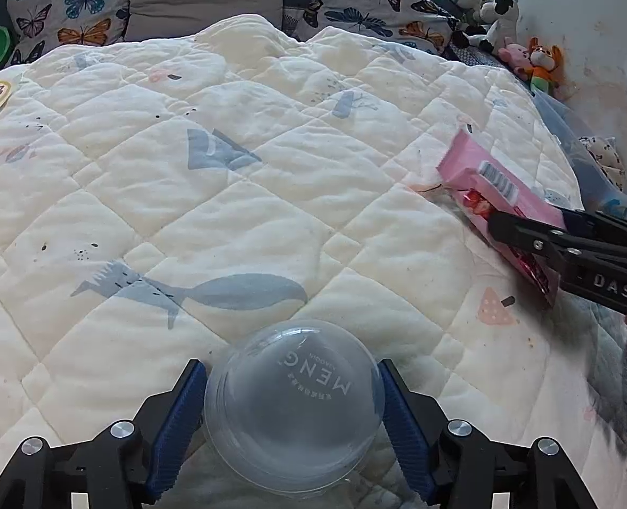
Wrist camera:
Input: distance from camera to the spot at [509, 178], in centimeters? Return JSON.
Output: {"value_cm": 19.0}
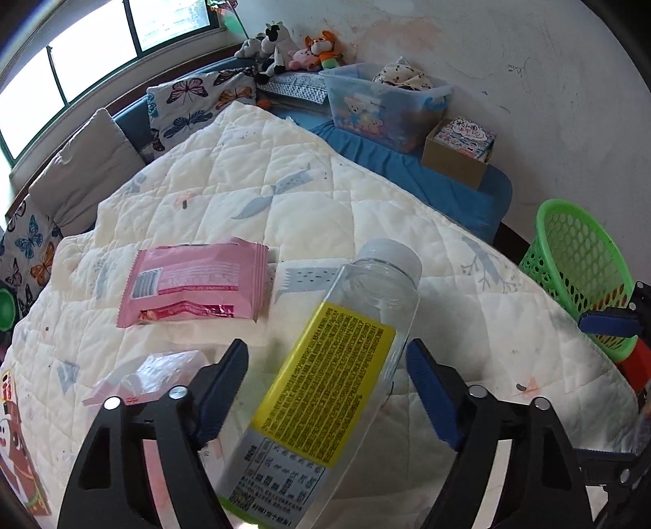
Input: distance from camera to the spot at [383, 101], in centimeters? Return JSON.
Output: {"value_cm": 64.9}
